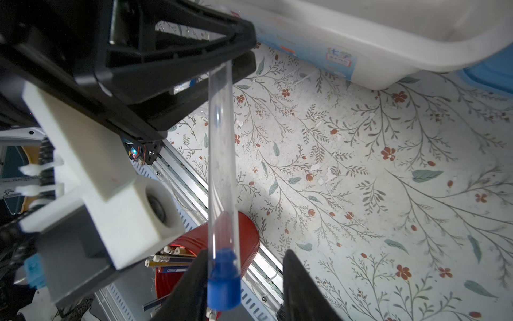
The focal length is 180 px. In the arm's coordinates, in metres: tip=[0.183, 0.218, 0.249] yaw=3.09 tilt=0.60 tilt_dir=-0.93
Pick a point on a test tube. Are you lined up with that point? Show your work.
Test tube: at (223, 285)
Spot straight below the gripper: (245, 259)
Offset right in the image ≈ -0.002 m
Offset up in the image ≈ -0.002 m
Image right, in the arm's axes = (cos(yaw), sin(yaw)) = (cos(3.09), sin(3.09)) = (-0.999, 0.052)
Image up, in the arm's axes = (-sin(yaw), cos(yaw)) = (-0.052, -0.999)
Move = offset right × image right + offset up × image up = -0.002 × (-0.999, 0.052) + (-0.002) × (-0.052, -0.999) = (0.002, 0.002) m
Goal = tip + move = (0.183, 0.218) + (0.002, 0.002) = (0.185, 0.220) m
Distance to move = √(0.002² + 0.002²) = 0.003 m
Lined up (within 0.02 m)? 0.003 < 0.02, so yes
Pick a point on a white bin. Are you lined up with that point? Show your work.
White bin: at (373, 41)
Spot straight below the gripper: (245, 259)
Offset right in the image ≈ 0.069 m
Offset up in the image ≈ 0.124 m
Image right, in the arm's axes = (cos(yaw), sin(yaw)) = (cos(3.09), sin(3.09)) = (-0.999, 0.052)
Image up, in the arm's axes = (-sin(yaw), cos(yaw)) = (-0.052, -0.999)
Move = offset right × image right + offset up × image up = 0.069 × (-0.999, 0.052) + 0.124 × (-0.052, -0.999) = (-0.075, -0.120) m
Goal = tip + move = (0.183, 0.218) + (-0.075, -0.120) = (0.108, 0.098) m
Distance to move = √((-0.075)² + (-0.120)²) = 0.142 m
Lined up (within 0.02 m)? 0.142 ≥ 0.02, so no
